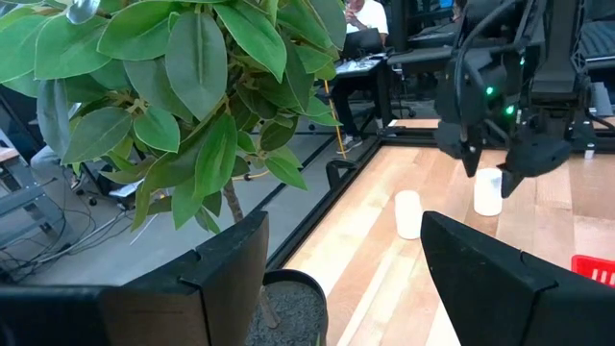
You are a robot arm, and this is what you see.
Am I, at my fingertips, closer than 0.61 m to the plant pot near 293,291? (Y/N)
Y

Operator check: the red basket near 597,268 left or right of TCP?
For the red basket near 597,268, it's right.

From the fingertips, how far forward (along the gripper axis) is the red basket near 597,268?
Still 0.180 m.

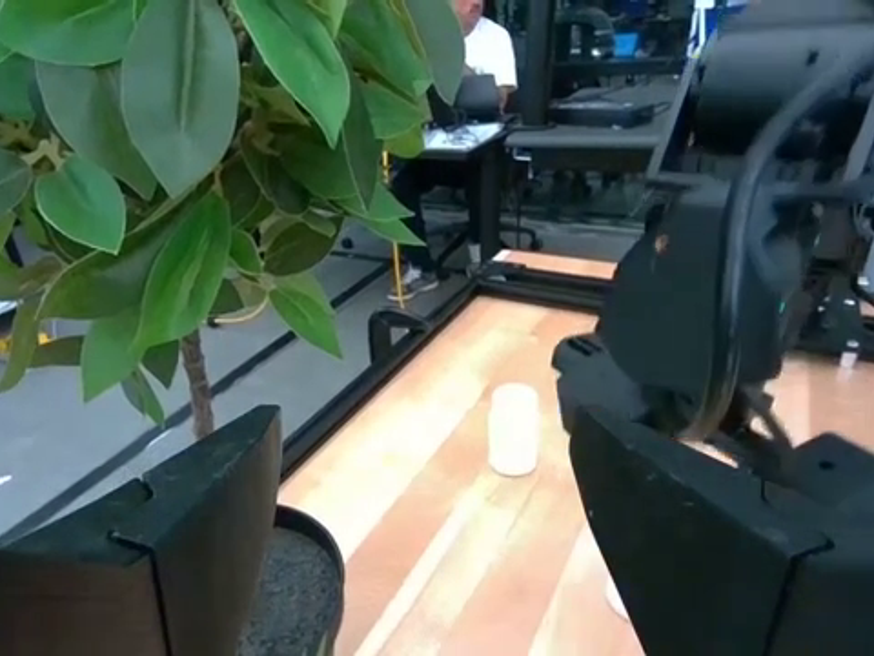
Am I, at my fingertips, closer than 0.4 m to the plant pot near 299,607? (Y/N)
Y

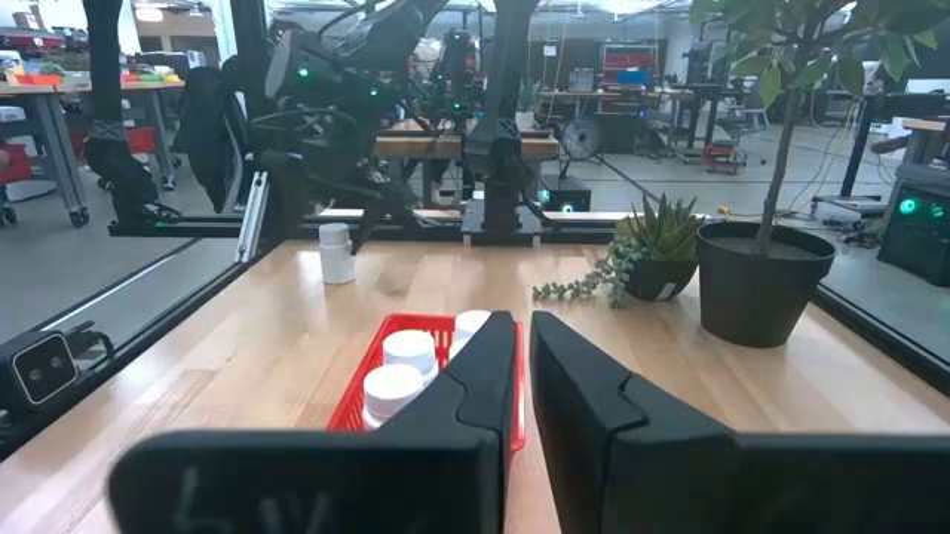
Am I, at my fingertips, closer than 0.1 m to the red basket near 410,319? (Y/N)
N

